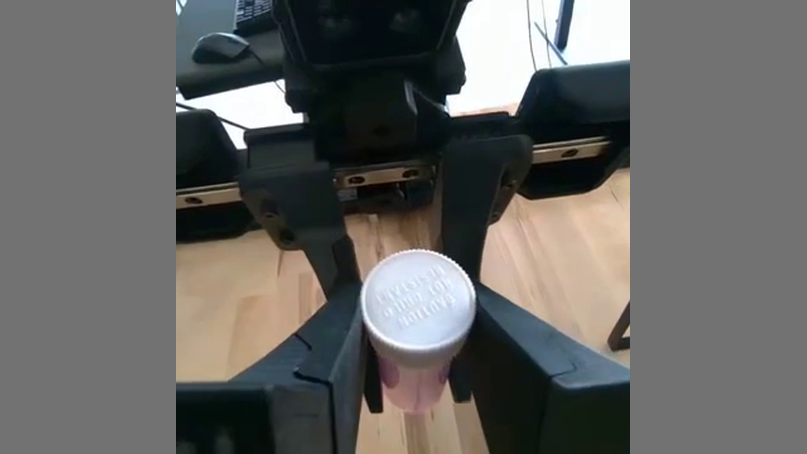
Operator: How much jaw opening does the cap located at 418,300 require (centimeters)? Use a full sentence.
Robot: In reality, the cap located at 418,300 is 2.5cm wide.
